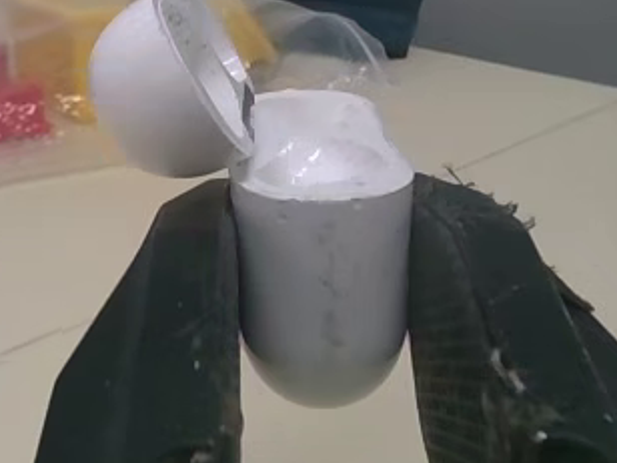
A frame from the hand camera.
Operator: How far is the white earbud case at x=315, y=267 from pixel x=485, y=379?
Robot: 0.023 m
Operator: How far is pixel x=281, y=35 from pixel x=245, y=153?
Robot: 0.539 m
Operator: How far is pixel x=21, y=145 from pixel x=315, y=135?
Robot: 0.394 m
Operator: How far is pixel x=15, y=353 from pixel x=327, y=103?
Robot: 0.211 m
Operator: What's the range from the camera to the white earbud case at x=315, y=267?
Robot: 0.082 m
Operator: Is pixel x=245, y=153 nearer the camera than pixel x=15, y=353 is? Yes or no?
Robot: yes
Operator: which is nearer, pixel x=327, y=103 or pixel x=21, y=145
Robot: pixel x=327, y=103
